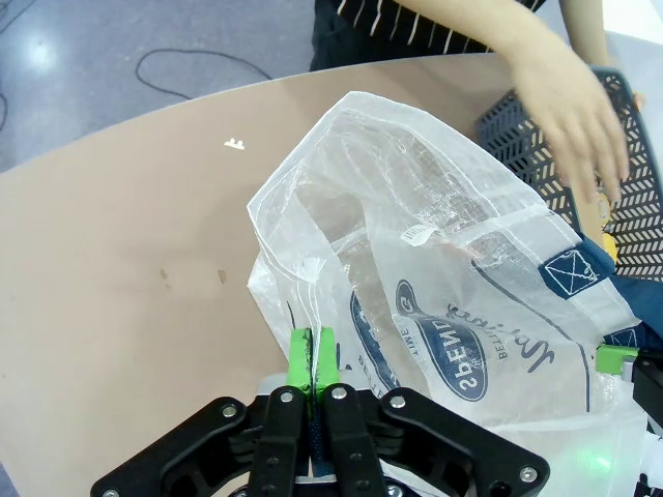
> Report the depth value at the surface at x=260, y=19. I need it in meters.
approx. 1.293 m
> How far is the surface at x=421, y=83 located from the surface at x=464, y=91 (meters)?
approx. 0.064 m
> Report the depth value at the surface at x=464, y=91. I need it in meters.
approx. 0.438 m
> The surface at x=607, y=127 further away than the surface at x=53, y=56?
no
> How far into the scene is the surface at x=421, y=83, counting from the camera (meters)?
approx. 0.425 m
